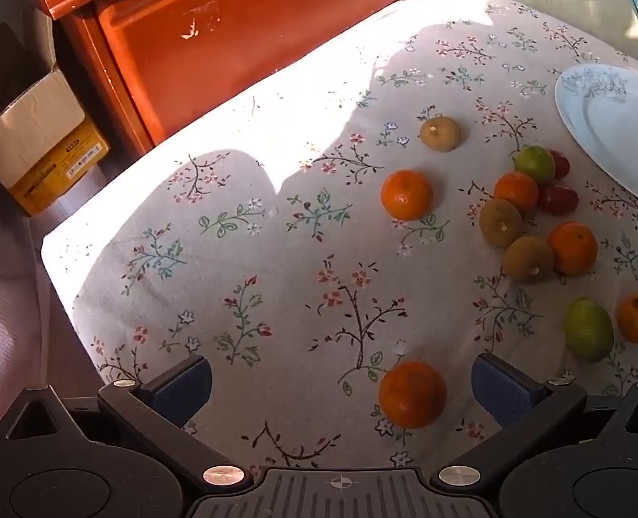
Operator: What's the camera's distance to the spot at (254, 262)?
(A) 14.0 inches
(B) 9.4 inches
Robot: B
Operator: how far away is the spot at (558, 407) from the camera in this shot
(A) 1.6 inches
(B) 5.5 inches
(C) 3.0 inches
(D) 0.9 inches
Robot: C
Operator: Depth of the spot at (290, 288) from the viewer?
(A) 13.8 inches
(B) 5.8 inches
(C) 9.0 inches
(D) 21.3 inches
Robot: C
Operator: The spot at (439, 167) to the spot at (73, 233), how far?
(A) 11.0 inches
(B) 5.3 inches
Robot: A
Operator: I need to know: is the spot at (443, 33) nearer the camera than the spot at (501, 276) is?
(A) No
(B) Yes
Robot: A
Operator: how far between the spot at (254, 262) and the spot at (443, 33)
(A) 42.0 inches
(B) 12.7 inches
(C) 23.1 inches
(D) 6.9 inches
Robot: B
Operator: How far is the spot at (290, 288) away from the spot at (501, 276)?
(A) 14.4 inches
(B) 24.8 inches
(C) 8.3 inches
(D) 4.8 inches
Robot: D
